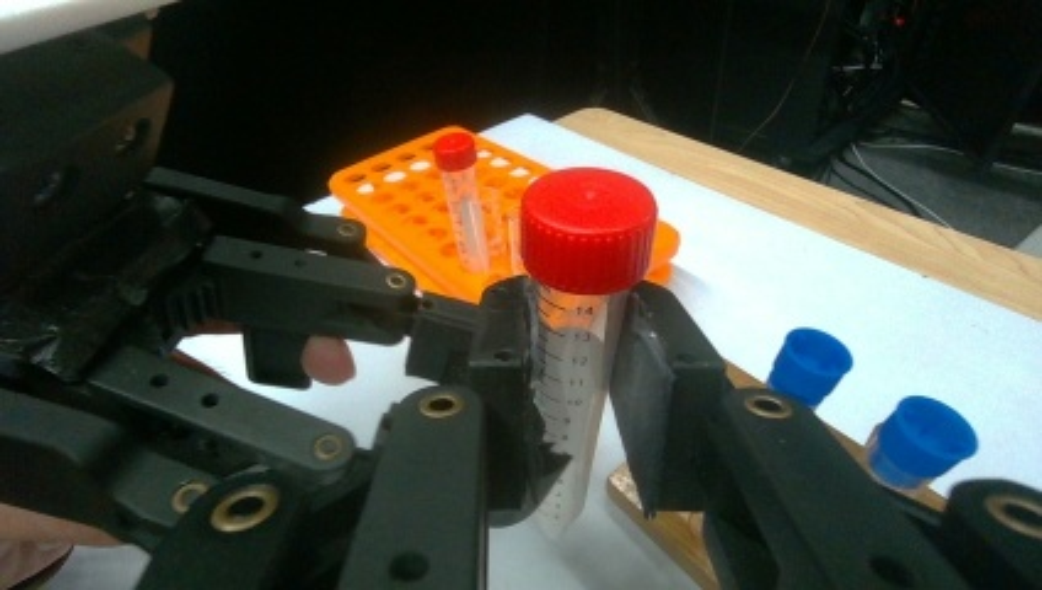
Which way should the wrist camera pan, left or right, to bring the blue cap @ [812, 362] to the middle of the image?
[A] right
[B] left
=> A
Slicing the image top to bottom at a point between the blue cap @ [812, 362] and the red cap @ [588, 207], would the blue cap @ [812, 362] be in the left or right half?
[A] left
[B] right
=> B
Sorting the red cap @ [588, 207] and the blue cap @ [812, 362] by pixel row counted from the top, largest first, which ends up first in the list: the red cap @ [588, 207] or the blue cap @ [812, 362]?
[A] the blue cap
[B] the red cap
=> A
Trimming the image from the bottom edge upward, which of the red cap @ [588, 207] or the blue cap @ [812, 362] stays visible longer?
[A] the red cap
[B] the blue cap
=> A
